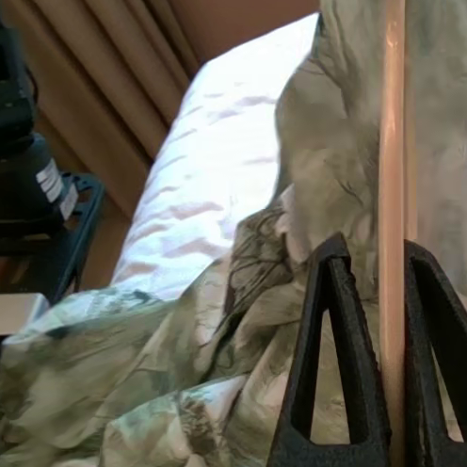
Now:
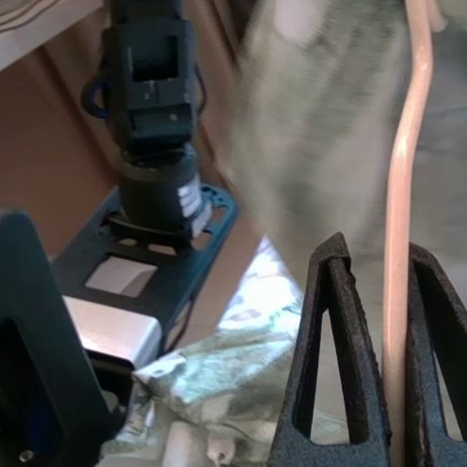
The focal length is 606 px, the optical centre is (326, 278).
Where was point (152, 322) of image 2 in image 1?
[39, 297]
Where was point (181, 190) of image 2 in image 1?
[38, 176]
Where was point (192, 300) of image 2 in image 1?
[77, 275]
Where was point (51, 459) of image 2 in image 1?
out of view
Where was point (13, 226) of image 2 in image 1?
out of view
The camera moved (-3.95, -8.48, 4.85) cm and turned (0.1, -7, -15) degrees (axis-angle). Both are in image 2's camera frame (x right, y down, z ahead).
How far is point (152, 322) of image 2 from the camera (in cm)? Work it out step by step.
Same point in image 1: (39, 297)
Lens distortion: small
With the camera's turn undone = (39, 297) rotated by (-0.1, 7, 15) degrees = (129, 235)
Shift in y = 235 - 322 = -87 px
Pixels from centre = 235 - 278 = -43 px
Depth = (focal length * move down - pixels from centre * move ahead) / shift = (606 * (-8.48) - (-43) * 4.85) / (-87) = (-5138.88 - (-208.55)) / (-87) = -4930.33 / (-87) = 56.7 cm
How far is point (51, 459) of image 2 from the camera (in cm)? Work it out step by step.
Same point in image 1: out of view, so can't triangulate
Estimated depth ≈ 42.6 cm
